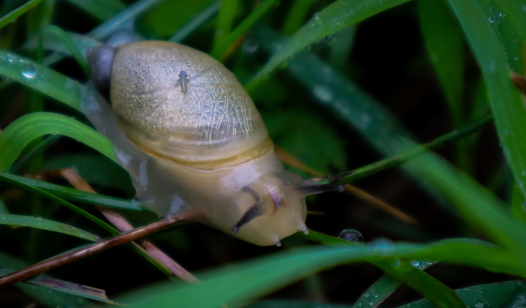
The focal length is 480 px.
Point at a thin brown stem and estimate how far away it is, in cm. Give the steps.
Position in the image: (128, 227)
Opposite edges: (60, 169), (193, 282)
Span in the image = √((193 − 60)² + (282 − 169)²) = 175 px
Actual span ≈ 1.1 cm
Distance = focal length × actual span ÷ span in the image = 480 × 1.1 ÷ 175 = 3.0 cm
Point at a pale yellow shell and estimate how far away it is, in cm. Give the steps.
Position in the image: (181, 112)
Opposite edges: (113, 63), (263, 153)
Span in the image = √((263 − 113)² + (153 − 63)²) = 175 px
Actual span ≈ 1.1 cm
Distance = focal length × actual span ÷ span in the image = 480 × 1.1 ÷ 175 = 3.0 cm
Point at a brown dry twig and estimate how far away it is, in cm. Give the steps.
Position in the image: (350, 188)
Opposite edges: (274, 149), (417, 223)
Span in the image = √((417 − 274)² + (223 − 149)²) = 161 px
Actual span ≈ 1.2 cm
Distance = focal length × actual span ÷ span in the image = 480 × 1.2 ÷ 161 = 3.6 cm
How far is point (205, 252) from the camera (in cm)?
3.6
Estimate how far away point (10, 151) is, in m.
0.030
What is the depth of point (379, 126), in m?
0.036
